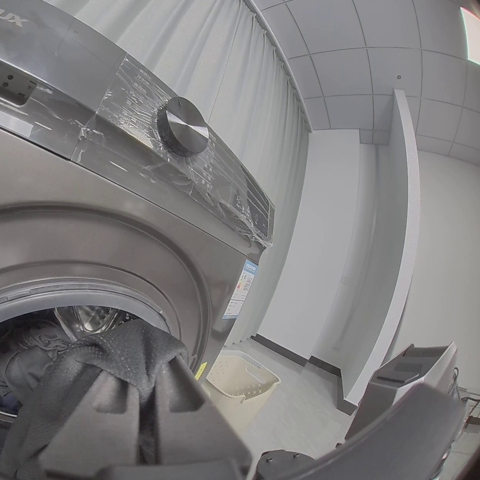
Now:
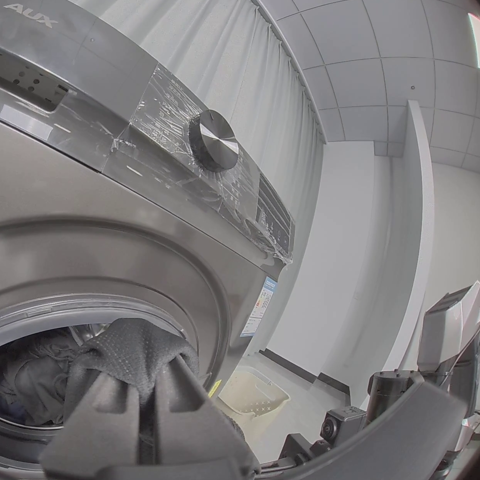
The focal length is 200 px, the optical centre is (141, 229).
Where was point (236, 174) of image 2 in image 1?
[208, 159]
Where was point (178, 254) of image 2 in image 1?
[152, 237]
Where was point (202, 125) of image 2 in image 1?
[169, 111]
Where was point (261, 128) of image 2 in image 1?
[245, 117]
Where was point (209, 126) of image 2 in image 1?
[177, 112]
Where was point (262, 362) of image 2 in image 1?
[253, 347]
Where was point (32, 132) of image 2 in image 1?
[4, 125]
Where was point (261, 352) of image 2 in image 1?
[252, 337]
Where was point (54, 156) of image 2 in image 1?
[25, 146]
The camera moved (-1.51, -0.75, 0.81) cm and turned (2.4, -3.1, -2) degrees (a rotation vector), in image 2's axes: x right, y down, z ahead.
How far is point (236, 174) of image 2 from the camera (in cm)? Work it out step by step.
In image 1: (208, 159)
Lens distortion: too large to triangulate
Depth by eye ≈ 20.9 cm
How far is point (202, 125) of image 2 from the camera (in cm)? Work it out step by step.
In image 1: (169, 111)
Lens distortion: too large to triangulate
Depth by eye ≈ 16.0 cm
